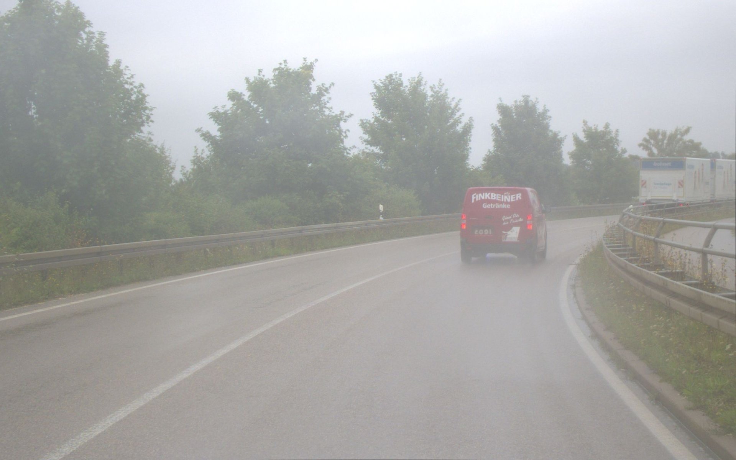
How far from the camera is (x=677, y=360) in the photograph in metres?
11.3

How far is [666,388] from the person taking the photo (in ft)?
34.6

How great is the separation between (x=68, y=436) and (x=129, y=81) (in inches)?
956

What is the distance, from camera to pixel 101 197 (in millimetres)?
31451

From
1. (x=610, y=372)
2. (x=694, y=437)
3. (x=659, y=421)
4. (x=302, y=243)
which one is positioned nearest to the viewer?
(x=694, y=437)

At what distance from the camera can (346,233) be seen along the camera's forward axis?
148 feet

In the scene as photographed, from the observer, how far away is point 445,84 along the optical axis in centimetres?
6791

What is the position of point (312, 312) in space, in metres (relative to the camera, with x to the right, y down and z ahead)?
(-0.74, 1.21, 18.29)

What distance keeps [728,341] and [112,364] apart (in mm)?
5630

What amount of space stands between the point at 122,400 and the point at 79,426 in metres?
1.29

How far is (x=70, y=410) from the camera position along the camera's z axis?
9623 millimetres

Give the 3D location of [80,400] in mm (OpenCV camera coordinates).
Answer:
(-2187, 1329, 10066)

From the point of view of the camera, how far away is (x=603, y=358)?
13.1 meters

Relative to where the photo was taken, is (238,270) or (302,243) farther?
(302,243)

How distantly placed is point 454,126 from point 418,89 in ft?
8.76

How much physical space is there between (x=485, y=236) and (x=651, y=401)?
2127 cm

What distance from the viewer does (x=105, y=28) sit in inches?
1284

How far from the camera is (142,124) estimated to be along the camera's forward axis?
32169 mm

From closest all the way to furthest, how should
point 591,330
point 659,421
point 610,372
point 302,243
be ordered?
point 659,421 < point 610,372 < point 591,330 < point 302,243

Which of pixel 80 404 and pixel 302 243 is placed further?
pixel 302 243

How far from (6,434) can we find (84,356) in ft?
14.2

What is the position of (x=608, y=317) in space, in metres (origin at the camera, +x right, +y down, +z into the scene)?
(3.11, 1.17, 16.80)
